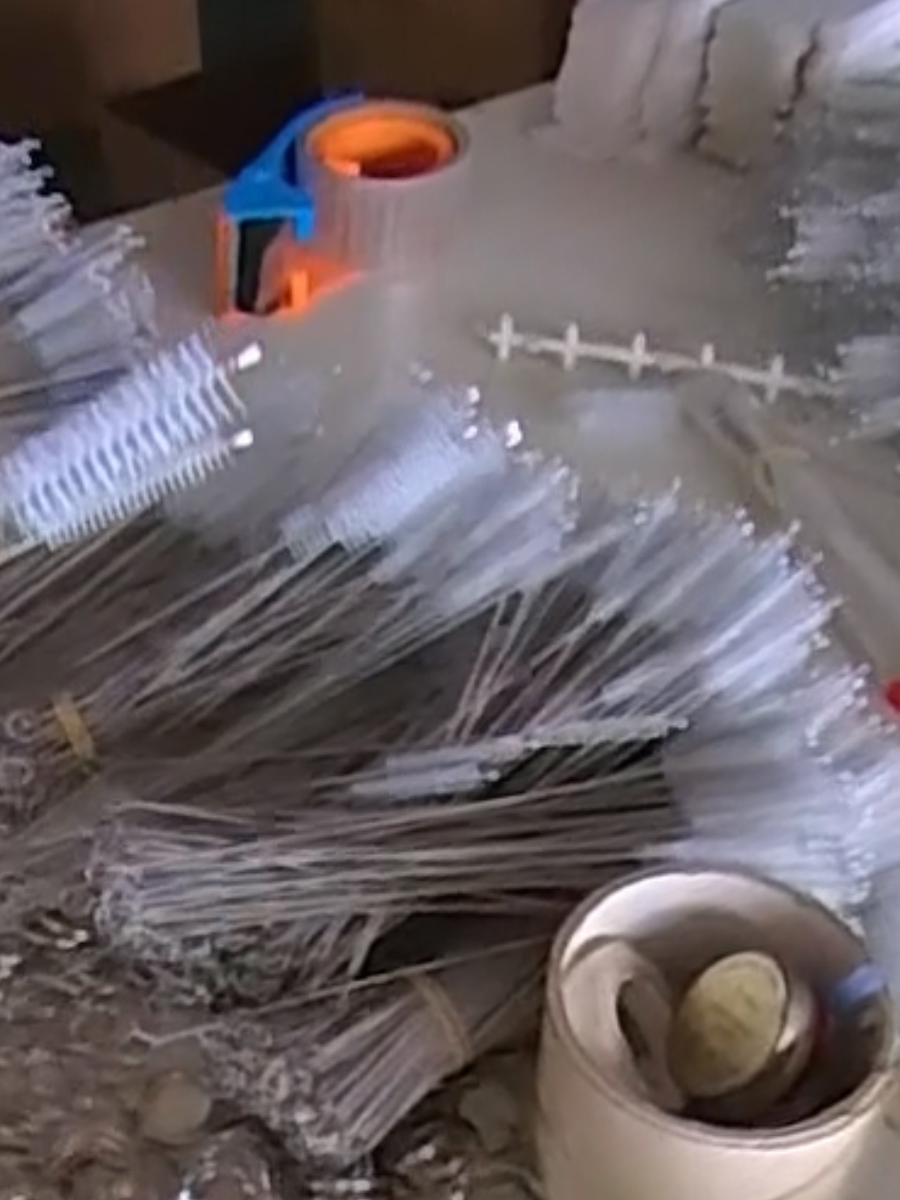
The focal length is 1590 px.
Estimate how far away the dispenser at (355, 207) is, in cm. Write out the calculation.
Edge pixels: (216, 262), (466, 139)
Actual span: about 14.4 cm
Span in the image = sqrt((466 - 216)^2 + (262 - 139)^2) = 279 px
Distance from the camera = focal length * actual span / span in the image = 1590 * 14.4 / 279 = 82.1 cm
